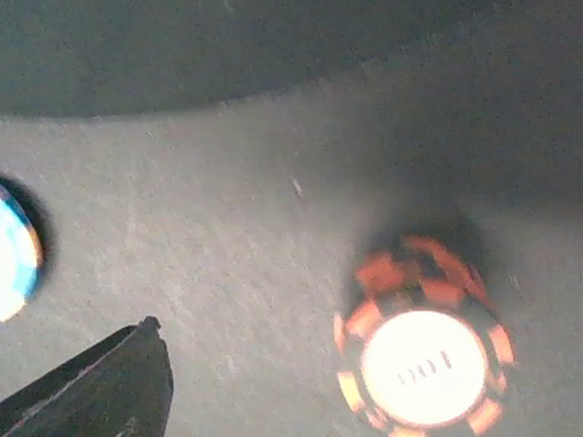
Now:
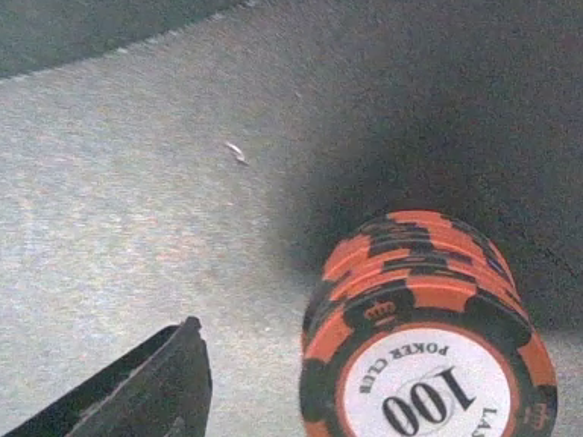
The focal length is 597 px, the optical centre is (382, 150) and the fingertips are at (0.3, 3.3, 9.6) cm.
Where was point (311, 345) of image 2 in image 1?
[350, 325]
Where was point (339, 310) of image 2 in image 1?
[372, 300]
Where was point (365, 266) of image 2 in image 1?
[388, 271]
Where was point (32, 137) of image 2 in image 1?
[145, 161]
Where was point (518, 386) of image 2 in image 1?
[488, 360]
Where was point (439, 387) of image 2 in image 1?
[435, 360]
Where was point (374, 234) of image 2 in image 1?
[395, 250]
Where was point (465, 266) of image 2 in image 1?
[457, 274]
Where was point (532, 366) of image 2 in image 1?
[498, 347]
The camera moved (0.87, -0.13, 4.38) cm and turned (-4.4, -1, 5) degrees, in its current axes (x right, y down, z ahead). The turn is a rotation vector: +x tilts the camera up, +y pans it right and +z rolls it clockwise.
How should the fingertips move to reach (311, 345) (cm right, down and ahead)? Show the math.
Same point in image 1: (350, 325)
Lens distortion: small
With the camera's turn undone = (350, 325) rotated by (4.4, 1, -5) degrees = (374, 278)
Disparity in y = 278 − 345 = -67 px
Pixels from centre = 278 − 150 = 128 px
Depth = (focal length × move down − pixels from centre × move ahead) ÷ disparity = (597 × (-0.13) − 128 × 4.38) ÷ (-67) = (-77.61 − 560.64) ÷ (-67) = -638.25 ÷ (-67) = 9.5 cm
Right of the camera = (x − centre x) × depth ÷ focal length = (311 − 382) × 9.5 ÷ 597 = -1.1 cm
Down from the camera = (y − centre y) × depth ÷ focal length = (345 − 150) × 9.5 ÷ 597 = 3.1 cm
Offset = (right, down, depth) − fingertips = (-1.1, 3.1, 9.5) − (0.3, 3.3, 9.6) = (-1.4, -0.2, -0.1) cm
Would the fingertips close on that exact spot? yes
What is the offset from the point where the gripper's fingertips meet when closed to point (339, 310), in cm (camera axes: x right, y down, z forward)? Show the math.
Same point in image 1: (372, 300)
Lens distortion: small
With the camera's turn undone = (372, 300) rotated by (4.4, 1, -5) degrees = (393, 252)
Disparity in y = 252 − 310 = -58 px
Pixels from centre = 252 − 150 = 102 px
Depth = (focal length × move down − pixels from centre × move ahead) ÷ disparity = (597 × (-0.13) − 102 × 4.38) ÷ (-58) = (-77.61 − 446.76) ÷ (-58) = -524.37 ÷ (-58) = 9.0 cm
Right of the camera = (x − centre x) × depth ÷ focal length = (339 − 382) × 9.0 ÷ 597 = -0.6 cm
Down from the camera = (y − centre y) × depth ÷ focal length = (310 − 150) × 9.0 ÷ 597 = 2.4 cm
Offset = (right, down, depth) − fingertips = (-0.6, 2.4, 9.0) − (0.3, 3.3, 9.6) = (-0.9, -0.9, -0.6) cm
Would the fingertips close on that exact spot? maybe
